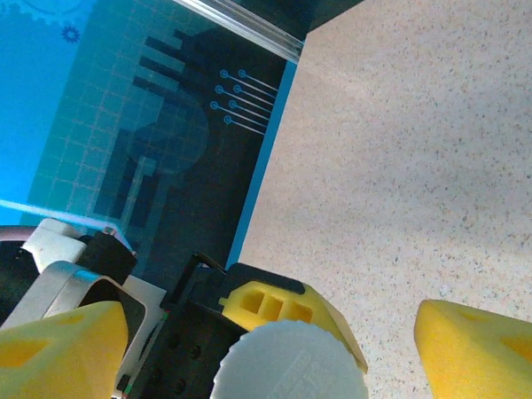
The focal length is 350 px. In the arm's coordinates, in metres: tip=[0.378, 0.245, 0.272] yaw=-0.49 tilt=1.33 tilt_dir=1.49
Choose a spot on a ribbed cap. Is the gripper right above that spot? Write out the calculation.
Ribbed cap: at (290, 363)
Where the gripper would land: (279, 320)
Gap right in the picture: about 0.000 m
Gap up in the picture: about -0.011 m
Picture right, in the arm's axes = (cos(yaw), sin(yaw)) = (cos(-0.49), sin(-0.49)) = (0.882, -0.471)
Picture up, in the arm's axes = (-sin(yaw), cos(yaw)) = (0.471, 0.882)
Move = gap right * picture right + gap up * picture up = 0.000 * (0.882, -0.471) + (-0.011) * (0.471, 0.882) = (-0.005, -0.010) m
New position = tip + move = (0.378, 0.245) + (-0.005, -0.010) = (0.373, 0.235) m
Length of the move = sqrt((-0.005)^2 + (-0.010)^2) = 0.011 m
Lined up (within 0.02 m)? 0.011 < 0.02, so yes
